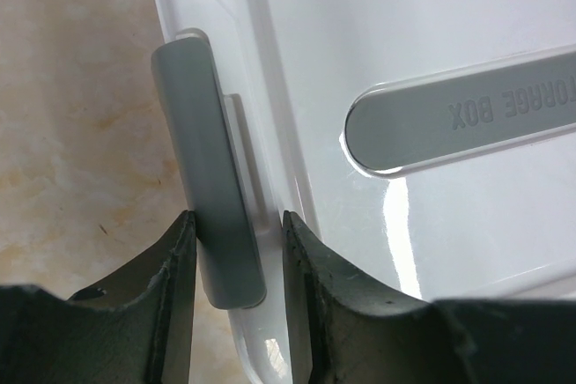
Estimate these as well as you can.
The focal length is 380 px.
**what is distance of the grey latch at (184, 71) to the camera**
about 0.128 m

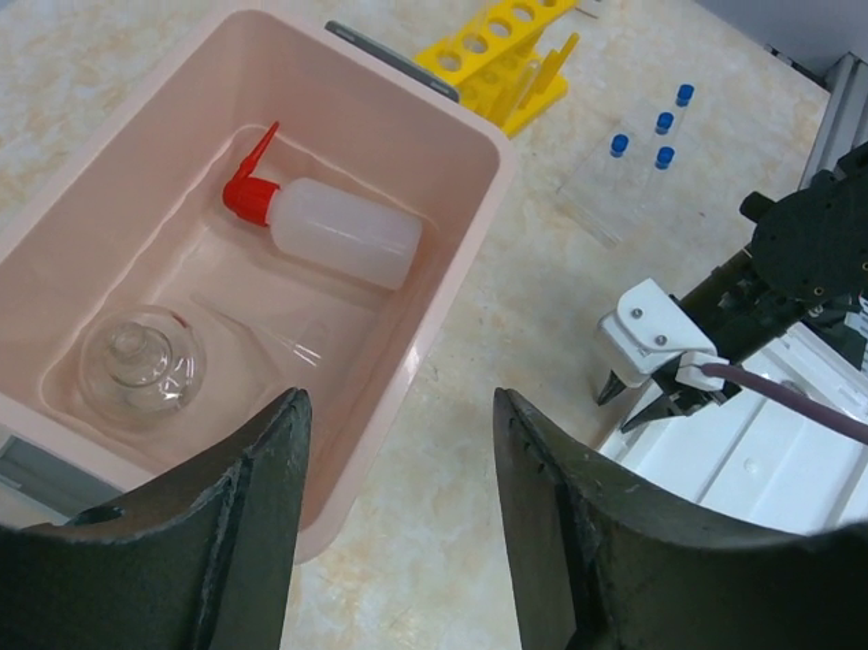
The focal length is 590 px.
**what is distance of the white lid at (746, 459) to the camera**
about 0.497 m

